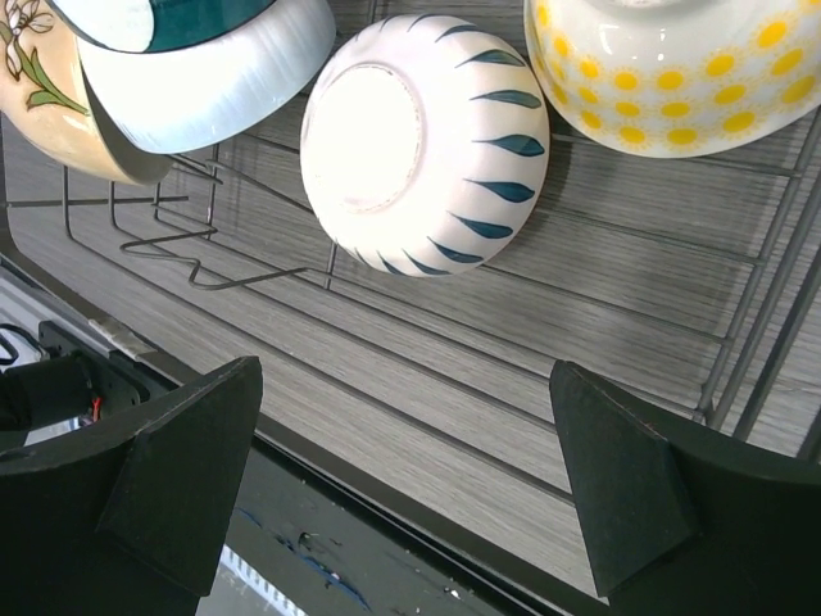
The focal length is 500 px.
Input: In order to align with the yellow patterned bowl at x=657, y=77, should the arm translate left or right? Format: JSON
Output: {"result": "right"}
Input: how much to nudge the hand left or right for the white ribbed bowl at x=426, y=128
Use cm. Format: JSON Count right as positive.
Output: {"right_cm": 0.7}
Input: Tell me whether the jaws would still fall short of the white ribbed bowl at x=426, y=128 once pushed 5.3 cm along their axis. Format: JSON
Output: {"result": true}
